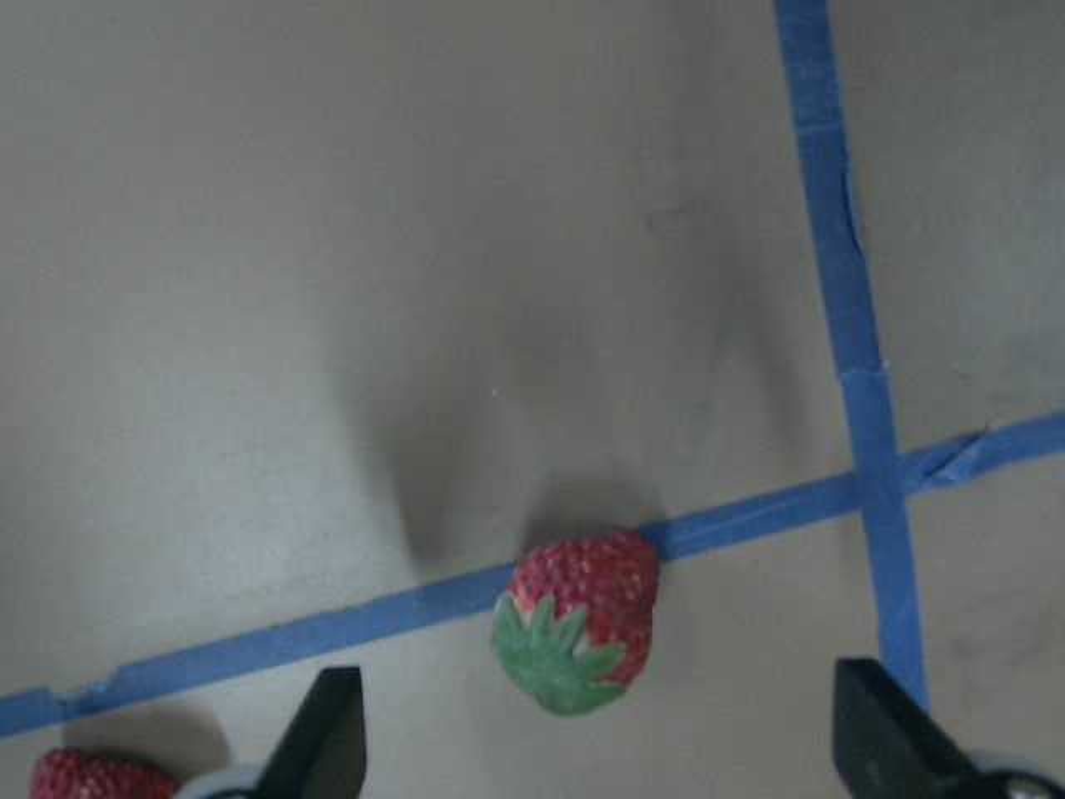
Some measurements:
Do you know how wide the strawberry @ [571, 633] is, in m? Around 0.030 m, I'd say.
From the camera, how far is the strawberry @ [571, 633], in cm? Roughly 14.2 cm.
